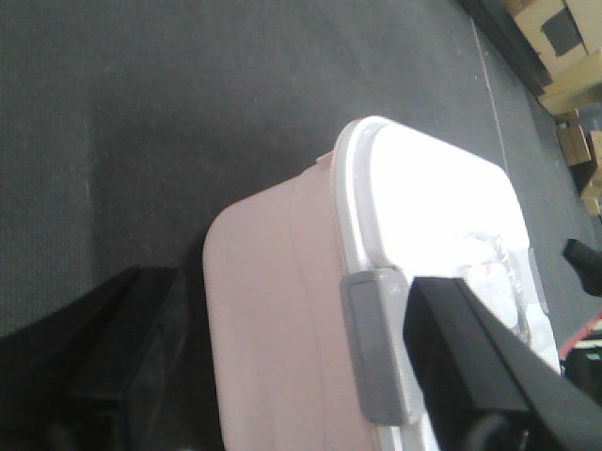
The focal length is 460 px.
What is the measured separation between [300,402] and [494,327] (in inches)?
6.10

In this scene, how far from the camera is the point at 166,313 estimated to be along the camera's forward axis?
0.341ft

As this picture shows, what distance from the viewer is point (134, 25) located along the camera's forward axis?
0.338 m

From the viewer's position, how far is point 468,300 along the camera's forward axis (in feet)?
0.344

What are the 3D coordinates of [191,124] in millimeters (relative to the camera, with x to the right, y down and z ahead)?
(-75, -61, 352)

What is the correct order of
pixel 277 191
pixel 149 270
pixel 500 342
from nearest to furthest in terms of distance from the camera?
pixel 500 342
pixel 149 270
pixel 277 191

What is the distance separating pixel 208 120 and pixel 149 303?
284 millimetres

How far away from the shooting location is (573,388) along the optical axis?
80 mm

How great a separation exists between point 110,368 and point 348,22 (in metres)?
0.641

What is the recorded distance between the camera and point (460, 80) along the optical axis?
0.998 m

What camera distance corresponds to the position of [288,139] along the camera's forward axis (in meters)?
0.452

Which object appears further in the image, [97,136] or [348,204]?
[97,136]

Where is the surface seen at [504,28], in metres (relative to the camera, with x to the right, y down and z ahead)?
(0.598, -0.491, 1.303)

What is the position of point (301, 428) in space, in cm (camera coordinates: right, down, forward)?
(0.6, 11.1, 23.0)

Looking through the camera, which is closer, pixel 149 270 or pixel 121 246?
pixel 149 270

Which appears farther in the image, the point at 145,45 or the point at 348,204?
the point at 145,45

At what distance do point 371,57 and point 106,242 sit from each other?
1.705 feet

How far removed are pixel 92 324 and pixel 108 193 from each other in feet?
0.675

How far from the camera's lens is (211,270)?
302 millimetres

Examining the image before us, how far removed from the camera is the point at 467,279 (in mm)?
276

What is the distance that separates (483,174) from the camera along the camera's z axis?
1.232ft

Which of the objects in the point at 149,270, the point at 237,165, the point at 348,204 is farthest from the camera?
the point at 237,165
